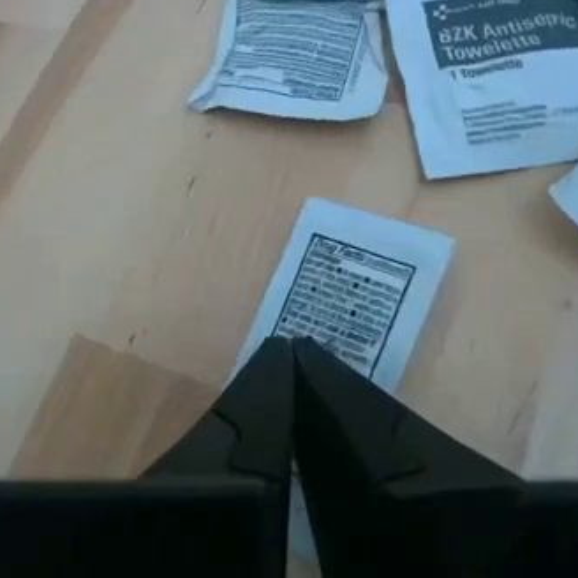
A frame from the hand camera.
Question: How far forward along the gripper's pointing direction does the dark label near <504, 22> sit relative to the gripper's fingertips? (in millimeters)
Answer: Roughly 45 millimeters ahead of the tips.

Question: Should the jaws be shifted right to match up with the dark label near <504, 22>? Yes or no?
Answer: Yes.

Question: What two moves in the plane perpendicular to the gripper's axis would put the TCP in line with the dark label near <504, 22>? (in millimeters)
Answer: It's 50 millimeters right and 62 millimeters up in the gripper's frame.

